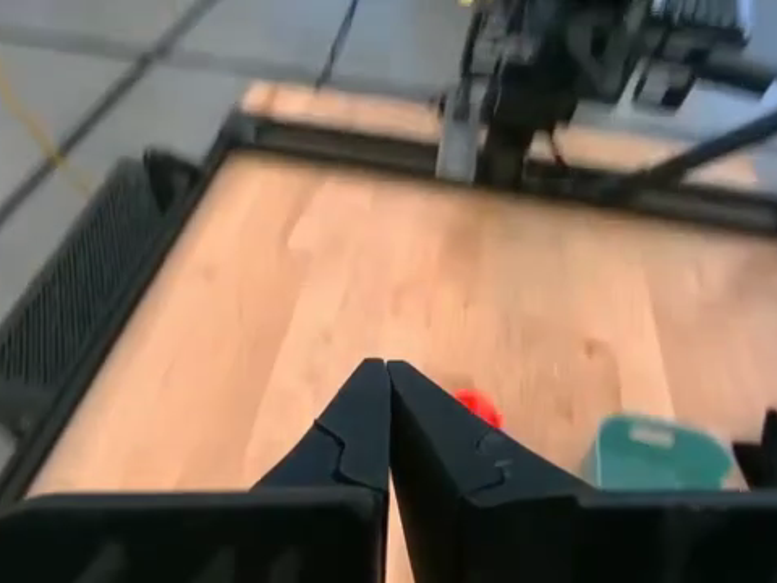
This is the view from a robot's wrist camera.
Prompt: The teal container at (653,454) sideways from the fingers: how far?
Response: I'd say 254 mm right.

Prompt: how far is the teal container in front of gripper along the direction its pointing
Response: Estimated 275 mm.

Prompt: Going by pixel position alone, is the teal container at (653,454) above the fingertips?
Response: No.

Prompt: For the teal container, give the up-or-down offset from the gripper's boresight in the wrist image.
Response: About 222 mm down.

